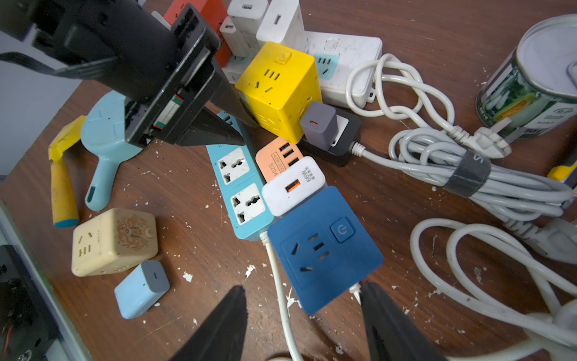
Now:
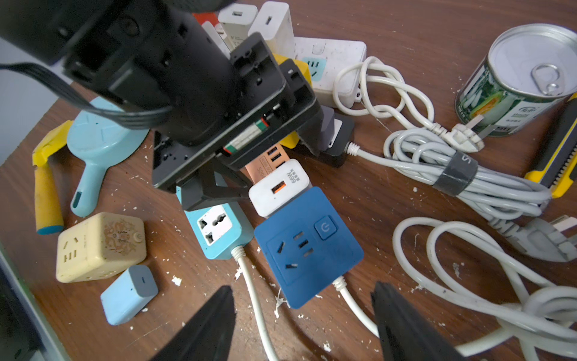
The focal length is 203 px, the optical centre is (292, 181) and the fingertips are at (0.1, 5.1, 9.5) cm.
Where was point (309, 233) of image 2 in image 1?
[325, 235]
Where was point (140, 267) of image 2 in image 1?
[152, 262]
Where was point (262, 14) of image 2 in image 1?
[271, 10]
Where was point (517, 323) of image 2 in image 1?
[549, 336]
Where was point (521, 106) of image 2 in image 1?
[556, 108]
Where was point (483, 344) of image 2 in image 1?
[508, 356]
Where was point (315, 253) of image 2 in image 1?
[331, 257]
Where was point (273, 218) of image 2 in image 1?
[287, 218]
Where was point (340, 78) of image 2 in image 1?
[354, 77]
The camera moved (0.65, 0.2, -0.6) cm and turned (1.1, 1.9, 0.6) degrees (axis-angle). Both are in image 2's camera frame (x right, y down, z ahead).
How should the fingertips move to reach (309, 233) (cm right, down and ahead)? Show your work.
Same point in image 1: (325, 235)
Lens distortion: small
With the camera's turn undone = (325, 235) rotated by (-1.1, -1.9, -0.6) degrees = (319, 239)
Shift in x = 319 - 309 = 10 px
Pixels from centre = 319 - 292 = 27 px
Depth = (focal length * move right - pixels from centre * move ahead) / shift = (203 * 0.65 - 27 * (-0.6)) / 10 = (131.95 - (-16.2)) / 10 = 148.15 / 10 = 14.8 cm
Right of the camera ≈ 1.2 cm
Down from the camera ≈ 3.5 cm
From the fingertips = (right, down, depth) - fingertips = (1.2, 3.5, 14.8) - (0.1, 5.1, 9.5) = (1.1, -1.6, 5.3) cm
Is that point where the fingertips would close? no
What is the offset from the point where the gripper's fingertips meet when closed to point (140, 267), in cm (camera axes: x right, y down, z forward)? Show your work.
Same point in image 1: (152, 262)
Lens distortion: small
With the camera's turn undone = (152, 262) rotated by (-1.1, -1.9, -0.6) degrees = (142, 270)
Shift in y = 270 - 267 = 3 px, too small to triangulate
Estimated depth ≈ 25.6 cm
Right of the camera ≈ -19.4 cm
Down from the camera ≈ 10.1 cm
From the fingertips = (right, down, depth) - fingertips = (-19.4, 10.1, 25.6) - (0.1, 5.1, 9.5) = (-19.5, 5.0, 16.1) cm
Is that point where the fingertips would close? no
